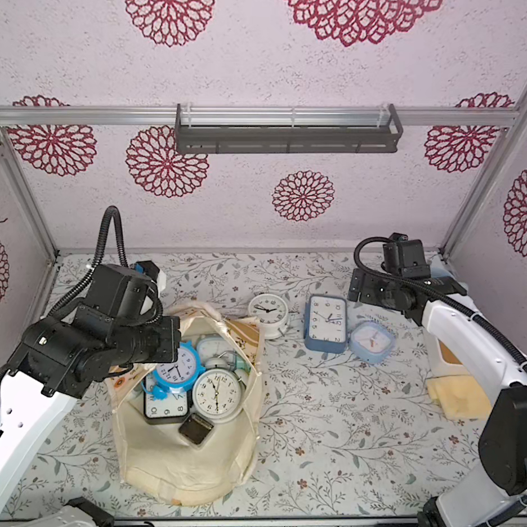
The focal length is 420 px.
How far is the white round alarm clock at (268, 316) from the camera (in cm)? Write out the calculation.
Opposite edges: (268, 293), (268, 338)
True size ≈ 11.4 cm
Size in the image = 338 - 293 = 45 px
Depth = focal length · true size / size in the image = 420 · 11.4 / 45 = 106.4 cm
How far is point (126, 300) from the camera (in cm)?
49.3
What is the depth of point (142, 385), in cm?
88.9
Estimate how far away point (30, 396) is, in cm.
41.7
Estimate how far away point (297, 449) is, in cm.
87.3
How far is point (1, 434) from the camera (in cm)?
40.1
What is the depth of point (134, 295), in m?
0.496
